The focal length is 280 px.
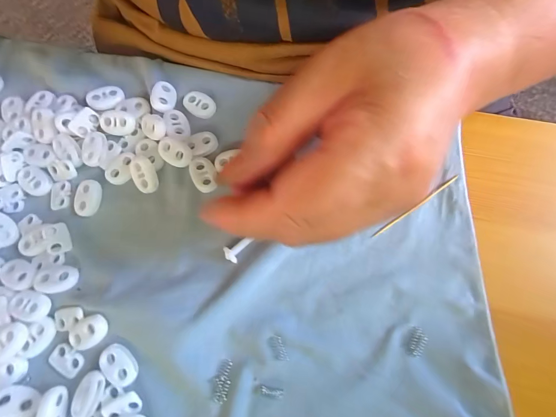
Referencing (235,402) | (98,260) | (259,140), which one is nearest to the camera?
(259,140)

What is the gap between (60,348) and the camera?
0.157 meters

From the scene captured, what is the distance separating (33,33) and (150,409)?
1.197 m

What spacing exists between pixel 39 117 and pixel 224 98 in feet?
0.376

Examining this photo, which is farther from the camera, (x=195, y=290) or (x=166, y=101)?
(x=166, y=101)

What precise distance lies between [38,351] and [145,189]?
10.3cm

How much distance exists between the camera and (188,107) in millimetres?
184

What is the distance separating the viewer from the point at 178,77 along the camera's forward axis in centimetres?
19.1

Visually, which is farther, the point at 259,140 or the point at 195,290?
the point at 195,290

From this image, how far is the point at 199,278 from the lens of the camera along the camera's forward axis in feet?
0.518

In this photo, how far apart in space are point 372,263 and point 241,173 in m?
0.096

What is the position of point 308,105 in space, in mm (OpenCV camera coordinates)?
(11, -36, 100)

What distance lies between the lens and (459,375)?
14.3 cm

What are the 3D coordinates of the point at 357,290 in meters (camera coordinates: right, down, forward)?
(0.044, 0.045, 0.156)

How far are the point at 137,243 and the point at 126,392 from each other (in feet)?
0.257

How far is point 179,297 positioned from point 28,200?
11.8 cm

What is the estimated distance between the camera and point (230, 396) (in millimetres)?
145

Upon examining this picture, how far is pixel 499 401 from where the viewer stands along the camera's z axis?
0.136 metres

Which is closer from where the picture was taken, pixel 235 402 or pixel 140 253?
pixel 235 402

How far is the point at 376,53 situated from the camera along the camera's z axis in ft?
0.306

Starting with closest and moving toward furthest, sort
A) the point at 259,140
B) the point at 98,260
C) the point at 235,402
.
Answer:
the point at 259,140
the point at 235,402
the point at 98,260

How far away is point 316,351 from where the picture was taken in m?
0.150

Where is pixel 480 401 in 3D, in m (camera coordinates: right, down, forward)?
(0.099, 0.094, 0.139)
